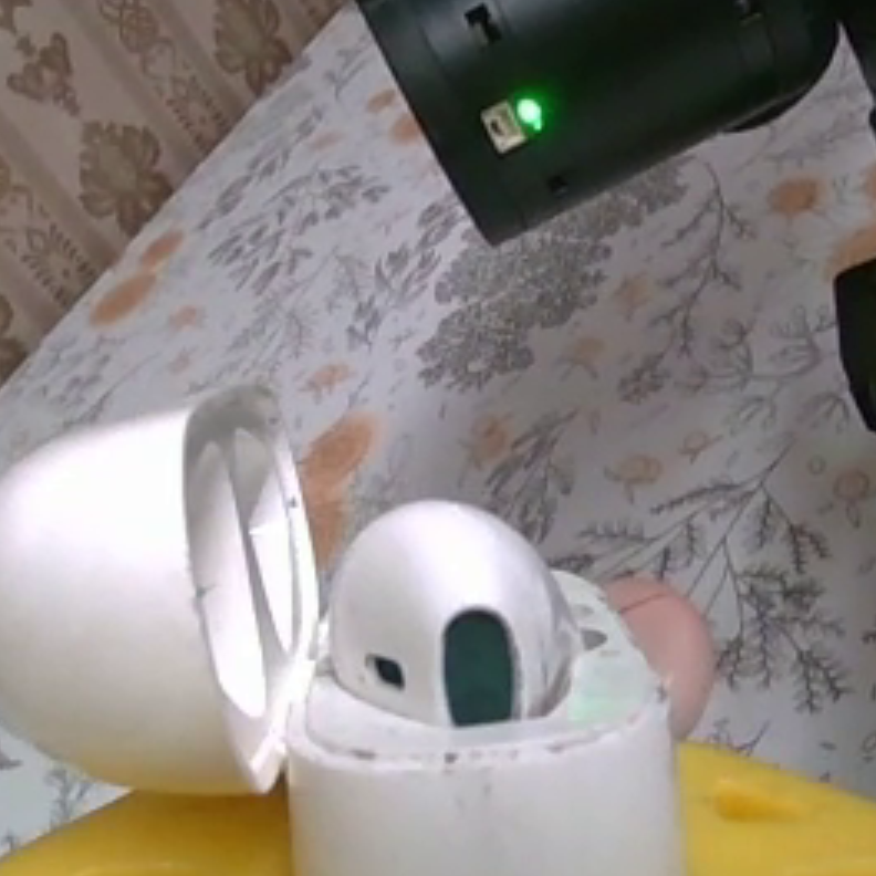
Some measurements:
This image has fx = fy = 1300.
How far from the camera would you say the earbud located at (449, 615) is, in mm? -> 64 mm
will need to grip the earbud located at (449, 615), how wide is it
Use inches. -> 0.5 in
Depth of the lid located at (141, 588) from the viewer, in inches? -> 2.6 in
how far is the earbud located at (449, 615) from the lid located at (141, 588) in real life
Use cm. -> 1.6 cm
